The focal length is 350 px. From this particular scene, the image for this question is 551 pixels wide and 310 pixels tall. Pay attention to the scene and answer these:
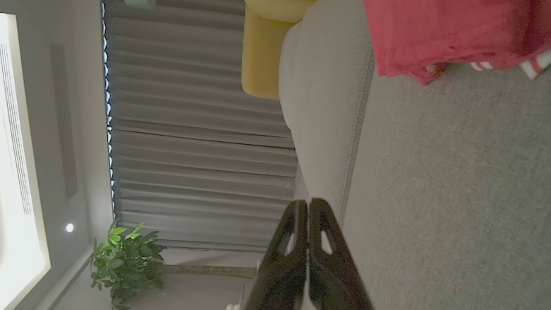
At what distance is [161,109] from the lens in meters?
3.69

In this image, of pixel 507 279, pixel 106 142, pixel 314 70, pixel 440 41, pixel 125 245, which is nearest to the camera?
pixel 507 279

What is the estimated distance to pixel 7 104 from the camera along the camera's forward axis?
2.72 meters

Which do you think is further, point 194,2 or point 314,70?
point 194,2

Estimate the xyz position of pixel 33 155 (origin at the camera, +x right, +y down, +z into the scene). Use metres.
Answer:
(-2.000, 0.005, 3.025)

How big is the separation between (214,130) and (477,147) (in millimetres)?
3679

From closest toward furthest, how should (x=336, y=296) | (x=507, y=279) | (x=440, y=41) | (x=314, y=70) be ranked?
(x=336, y=296)
(x=507, y=279)
(x=440, y=41)
(x=314, y=70)

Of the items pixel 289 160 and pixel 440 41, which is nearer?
pixel 440 41

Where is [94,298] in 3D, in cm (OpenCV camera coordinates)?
(-170.1, 134.8, 328.9)

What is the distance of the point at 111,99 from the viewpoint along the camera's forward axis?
3660mm

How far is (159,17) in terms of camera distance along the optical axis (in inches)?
135.55

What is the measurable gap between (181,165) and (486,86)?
3871 millimetres

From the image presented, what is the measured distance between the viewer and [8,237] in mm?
2854

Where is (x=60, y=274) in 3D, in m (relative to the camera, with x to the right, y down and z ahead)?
(-2.131, 1.186, 3.508)

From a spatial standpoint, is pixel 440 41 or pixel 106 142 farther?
pixel 106 142

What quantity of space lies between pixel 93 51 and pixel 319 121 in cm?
339.6

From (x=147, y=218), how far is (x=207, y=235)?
2.310 feet

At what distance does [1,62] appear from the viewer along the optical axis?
8.634ft

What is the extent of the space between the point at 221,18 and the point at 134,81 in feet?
3.50

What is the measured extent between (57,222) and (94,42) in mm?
1739

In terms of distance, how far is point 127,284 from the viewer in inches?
128.02

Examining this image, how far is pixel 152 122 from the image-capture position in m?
3.73
